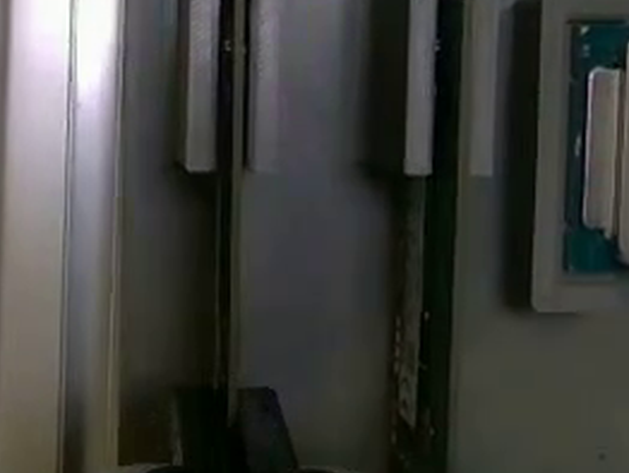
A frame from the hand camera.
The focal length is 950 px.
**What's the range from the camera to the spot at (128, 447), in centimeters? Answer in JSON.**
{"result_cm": 18.3}

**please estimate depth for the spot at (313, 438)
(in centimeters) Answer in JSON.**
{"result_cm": 18.6}

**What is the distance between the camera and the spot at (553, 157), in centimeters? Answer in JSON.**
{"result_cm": 17.9}

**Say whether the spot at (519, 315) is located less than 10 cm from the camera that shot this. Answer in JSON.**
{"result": false}

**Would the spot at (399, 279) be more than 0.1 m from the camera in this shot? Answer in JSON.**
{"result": true}

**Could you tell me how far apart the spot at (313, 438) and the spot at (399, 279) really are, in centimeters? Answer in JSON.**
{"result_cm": 3.4}

